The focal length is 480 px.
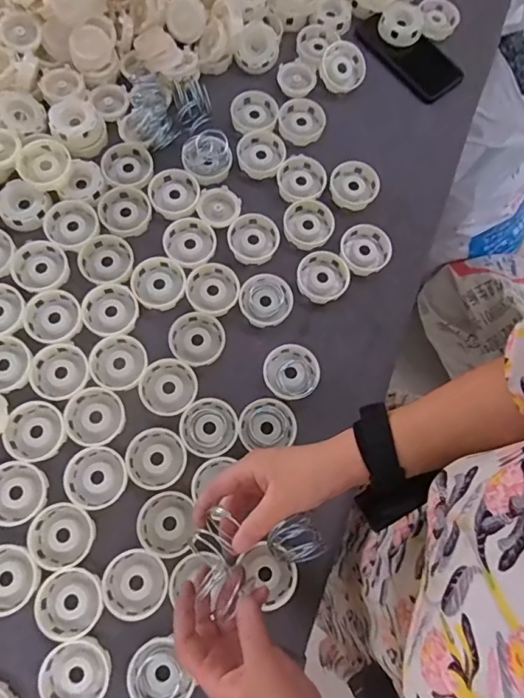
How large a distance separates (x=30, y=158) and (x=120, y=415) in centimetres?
32.7

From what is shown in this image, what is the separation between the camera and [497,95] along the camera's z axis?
0.671m

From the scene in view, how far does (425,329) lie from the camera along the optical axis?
105.2 centimetres

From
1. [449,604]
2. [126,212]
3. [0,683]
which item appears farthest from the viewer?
[126,212]

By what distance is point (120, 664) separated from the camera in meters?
0.455

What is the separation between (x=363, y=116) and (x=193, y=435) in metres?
0.438

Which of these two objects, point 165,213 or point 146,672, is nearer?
point 146,672

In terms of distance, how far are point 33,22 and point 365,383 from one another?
59.8cm

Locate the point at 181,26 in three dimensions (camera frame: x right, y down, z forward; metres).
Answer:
(-0.102, -0.405, 0.606)

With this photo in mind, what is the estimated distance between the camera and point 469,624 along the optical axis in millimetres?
234

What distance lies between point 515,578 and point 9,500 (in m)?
0.459

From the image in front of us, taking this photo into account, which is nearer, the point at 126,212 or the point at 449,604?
the point at 449,604

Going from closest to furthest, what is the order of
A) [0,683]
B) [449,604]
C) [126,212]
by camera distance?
[449,604] < [0,683] < [126,212]

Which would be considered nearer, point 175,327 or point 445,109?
point 175,327

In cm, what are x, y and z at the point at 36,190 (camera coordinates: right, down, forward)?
(-26.1, -18.5, 56.0)

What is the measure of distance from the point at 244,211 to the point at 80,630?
19.00 inches

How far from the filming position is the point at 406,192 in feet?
1.893

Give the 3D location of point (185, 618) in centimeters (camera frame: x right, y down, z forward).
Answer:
(-5.7, 20.0, 35.8)

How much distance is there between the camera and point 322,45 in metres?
0.629

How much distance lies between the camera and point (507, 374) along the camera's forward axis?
329 mm

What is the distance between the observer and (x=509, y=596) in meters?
0.220

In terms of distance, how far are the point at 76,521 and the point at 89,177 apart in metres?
0.389

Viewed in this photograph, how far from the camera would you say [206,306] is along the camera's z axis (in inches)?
21.70
